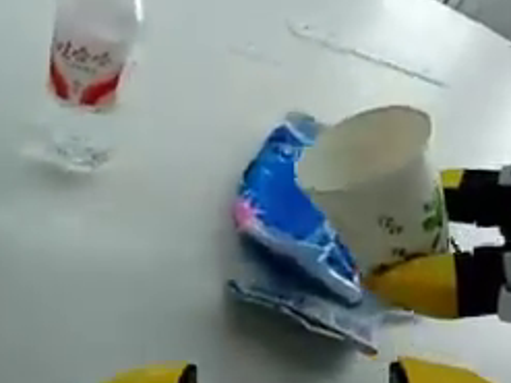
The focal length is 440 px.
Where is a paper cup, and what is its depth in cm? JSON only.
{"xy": [367, 172], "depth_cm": 18.2}
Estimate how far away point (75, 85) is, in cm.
22.4
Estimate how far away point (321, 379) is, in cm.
24.9
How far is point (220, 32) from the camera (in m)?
0.50
